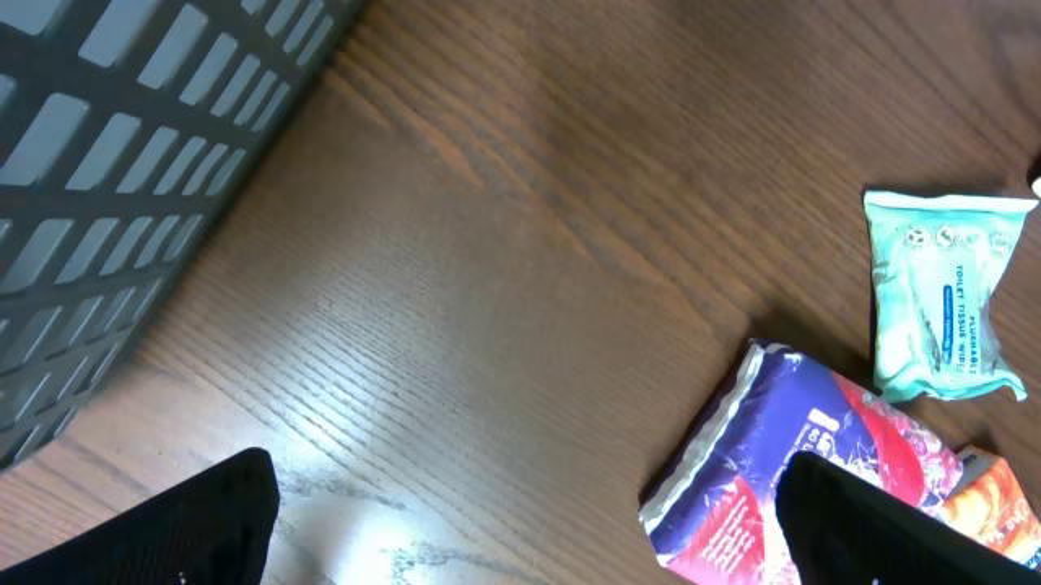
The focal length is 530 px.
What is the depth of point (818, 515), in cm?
8.2
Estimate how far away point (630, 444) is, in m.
0.32
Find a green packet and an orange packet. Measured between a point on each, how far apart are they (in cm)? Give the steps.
Green packet: at (945, 238), depth: about 29.2 cm
Orange packet: at (984, 511), depth: about 30.7 cm
Gap in the image plane: about 16.2 cm
Depth gap = 30.7 - 29.2 = 1.5 cm
Total distance = sqrt(gap in the image plane^2 + depth gap^2) = sqrt(16.2^2 + 1.5^2) = 16.3 cm
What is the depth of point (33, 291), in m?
0.17
